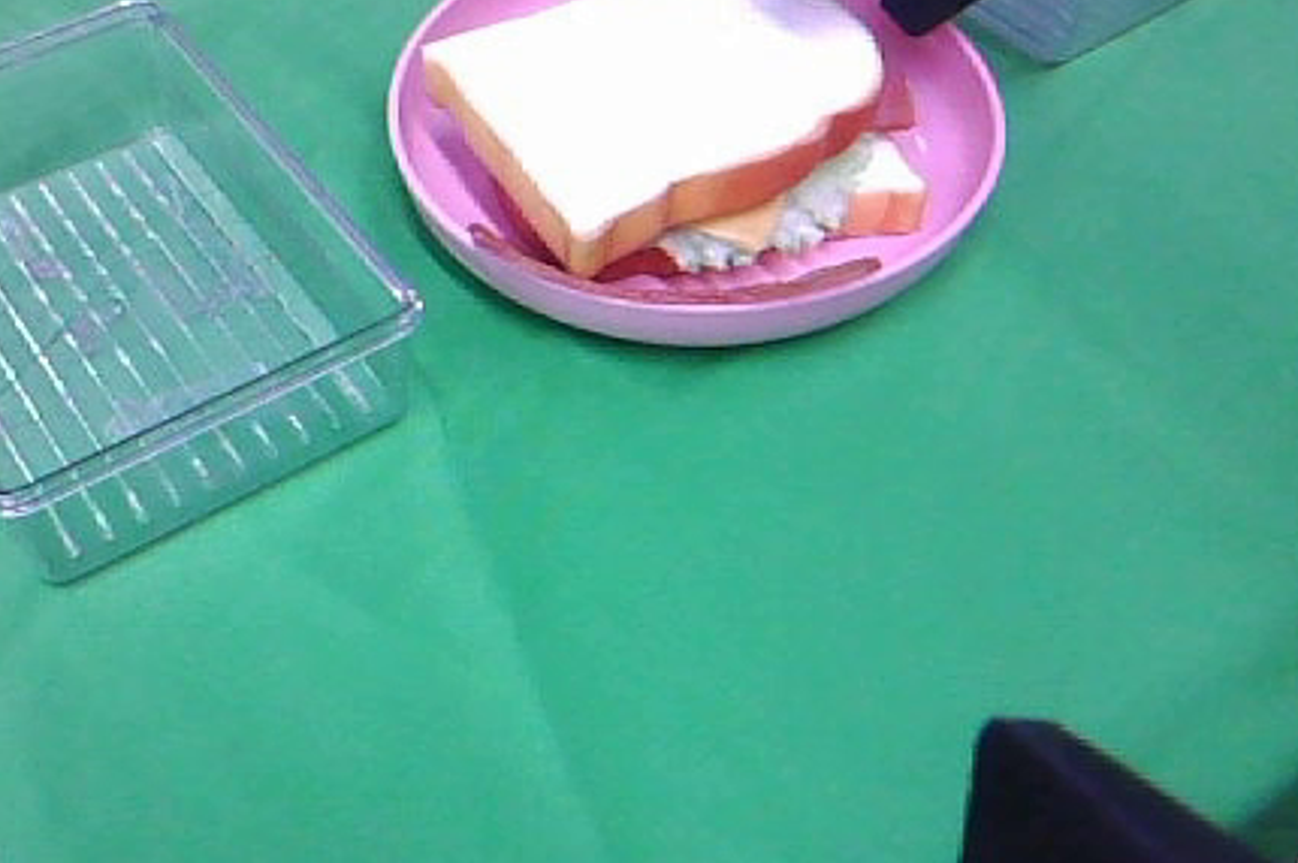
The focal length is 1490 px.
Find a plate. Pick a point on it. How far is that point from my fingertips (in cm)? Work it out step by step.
Where the fingertips would meet: at (466, 832), depth ≈ 12.1 cm
Plate: at (831, 282), depth ≈ 46.8 cm
Ahead = object depth − fingertip depth = 46.8 − 12.1 = 34.7 cm
Right of the fingertips ≈ 11.4 cm
Down from the fingertips ≈ -8.2 cm
Straight-line distance = √(ahead² + right² + down²) = √(34.7² + 11.4² + (-8.2)²) = 37.4 cm
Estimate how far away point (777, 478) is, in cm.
44.8
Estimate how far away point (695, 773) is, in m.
0.39
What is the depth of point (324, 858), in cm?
37.5
